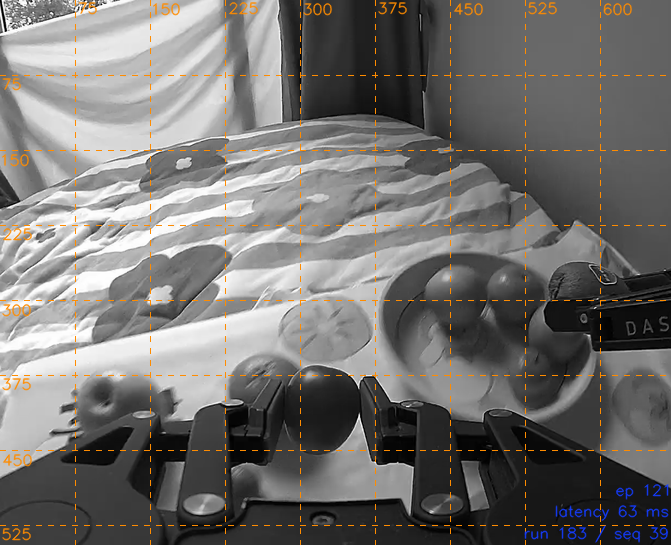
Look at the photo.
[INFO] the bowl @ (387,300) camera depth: 0.35 m.
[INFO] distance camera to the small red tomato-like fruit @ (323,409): 0.13 m.
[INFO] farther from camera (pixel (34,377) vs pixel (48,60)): Pixel (48,60).
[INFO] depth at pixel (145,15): 1.11 m.
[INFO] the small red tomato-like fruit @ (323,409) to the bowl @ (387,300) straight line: 0.22 m.
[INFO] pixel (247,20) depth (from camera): 1.27 m.
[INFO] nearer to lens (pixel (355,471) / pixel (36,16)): Pixel (355,471).
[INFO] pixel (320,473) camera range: 0.26 m.
